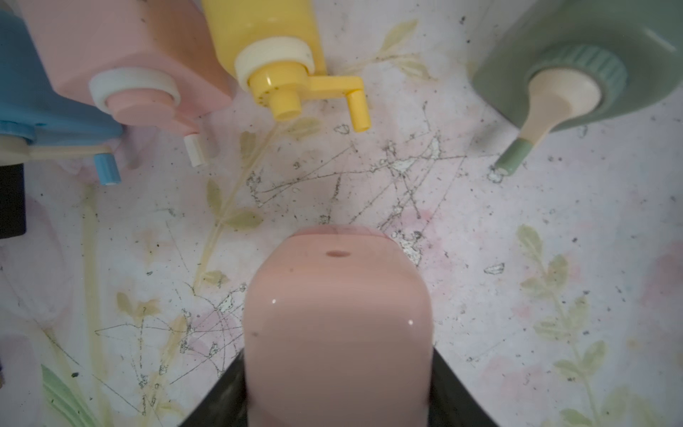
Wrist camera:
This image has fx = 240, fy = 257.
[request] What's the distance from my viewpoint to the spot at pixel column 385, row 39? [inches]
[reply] approximately 6.5 inches
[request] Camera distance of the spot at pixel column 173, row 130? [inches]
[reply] approximately 5.9 inches
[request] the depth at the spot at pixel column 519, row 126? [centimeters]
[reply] approximately 16.3 centimeters
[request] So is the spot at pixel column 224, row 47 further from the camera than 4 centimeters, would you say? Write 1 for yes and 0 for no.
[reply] 1
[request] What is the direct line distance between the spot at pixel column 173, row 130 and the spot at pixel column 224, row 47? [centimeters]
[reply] approximately 8.0 centimeters
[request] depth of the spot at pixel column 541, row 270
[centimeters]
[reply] approximately 17.3 centimeters
